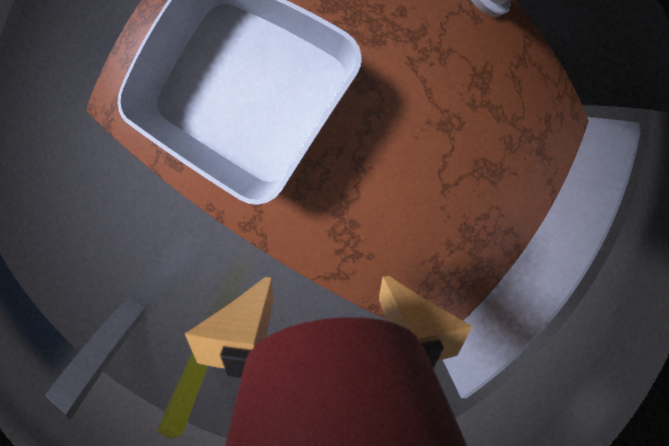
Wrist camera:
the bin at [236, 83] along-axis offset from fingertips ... 0.19 meters
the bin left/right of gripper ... left
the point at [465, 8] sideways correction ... 0.23 meters to the right
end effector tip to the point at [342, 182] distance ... 0.20 meters
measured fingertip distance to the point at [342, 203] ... 0.20 meters
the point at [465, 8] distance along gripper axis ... 0.19 meters
